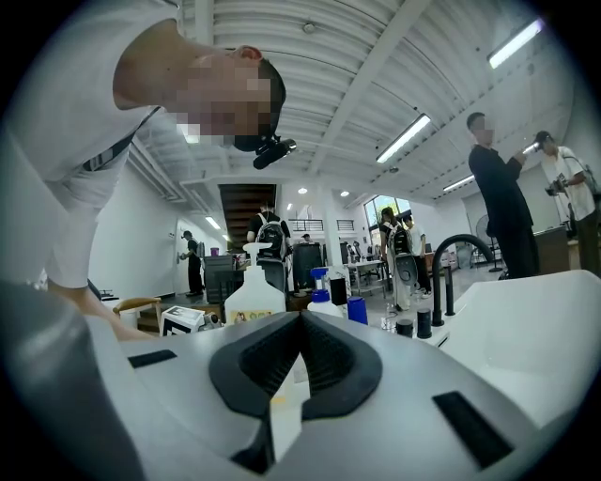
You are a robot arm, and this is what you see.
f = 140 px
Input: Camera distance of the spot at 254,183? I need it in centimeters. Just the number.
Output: 306
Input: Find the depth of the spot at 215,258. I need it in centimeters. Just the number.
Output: 228
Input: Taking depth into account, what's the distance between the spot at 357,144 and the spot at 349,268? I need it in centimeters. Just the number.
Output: 236
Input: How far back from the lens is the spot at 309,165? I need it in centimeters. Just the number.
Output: 280
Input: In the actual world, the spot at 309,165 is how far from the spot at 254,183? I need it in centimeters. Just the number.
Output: 129
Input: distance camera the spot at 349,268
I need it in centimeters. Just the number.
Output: 267
